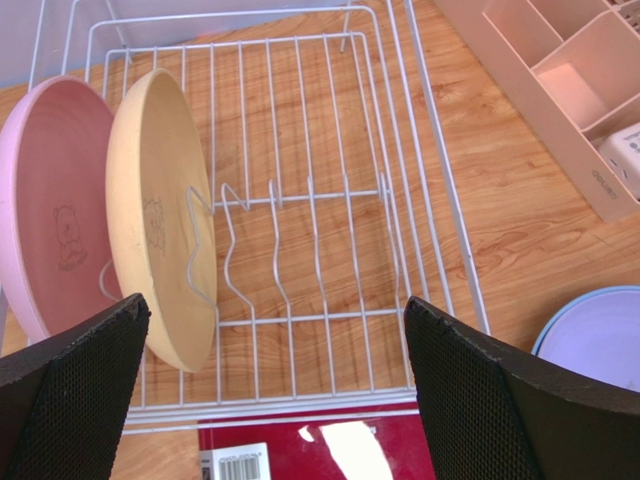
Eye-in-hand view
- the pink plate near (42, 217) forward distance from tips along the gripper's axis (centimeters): 10.8
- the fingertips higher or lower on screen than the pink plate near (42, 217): lower
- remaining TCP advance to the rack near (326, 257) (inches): 7.0
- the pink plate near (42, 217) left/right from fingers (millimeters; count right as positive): -143
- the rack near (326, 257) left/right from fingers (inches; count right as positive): 1.8
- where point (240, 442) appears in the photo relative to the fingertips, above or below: below
